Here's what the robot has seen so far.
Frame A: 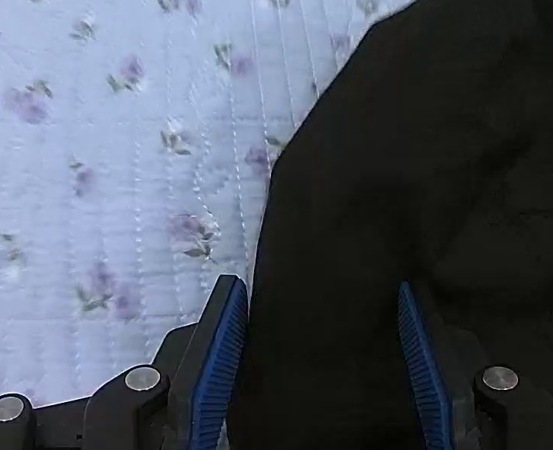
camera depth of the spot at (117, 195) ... 14.4 centimetres
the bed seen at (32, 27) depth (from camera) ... 15.0 centimetres
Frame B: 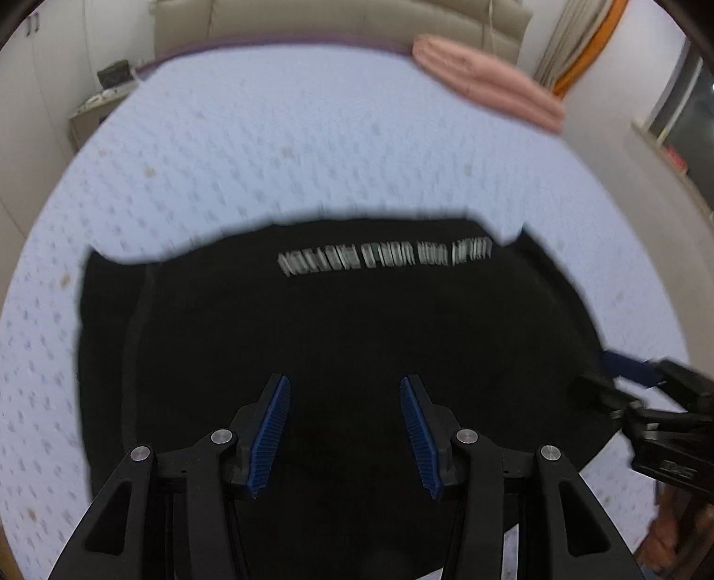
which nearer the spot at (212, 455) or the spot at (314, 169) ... the spot at (212, 455)
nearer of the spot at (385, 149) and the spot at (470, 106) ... the spot at (385, 149)
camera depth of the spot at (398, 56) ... 107.4 centimetres
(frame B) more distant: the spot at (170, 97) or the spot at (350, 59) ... the spot at (350, 59)
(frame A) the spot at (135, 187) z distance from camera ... 14.6 centimetres
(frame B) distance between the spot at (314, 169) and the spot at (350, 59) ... 86.5 centimetres
